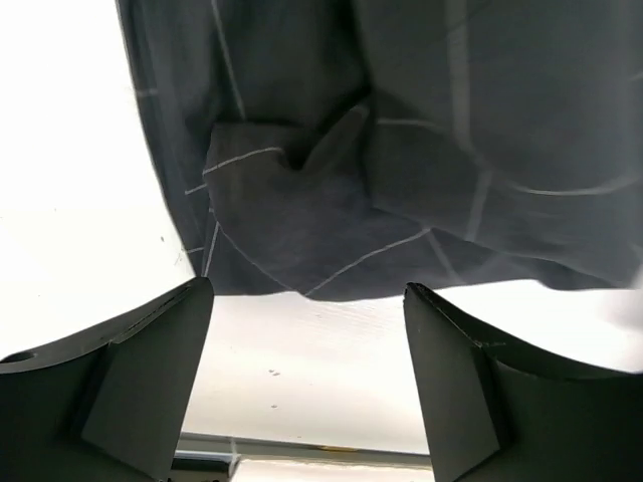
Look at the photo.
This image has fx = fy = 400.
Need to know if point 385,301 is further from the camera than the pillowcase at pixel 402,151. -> Yep.
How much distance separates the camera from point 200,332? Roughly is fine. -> 0.14 metres.
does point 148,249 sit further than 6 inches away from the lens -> Yep.
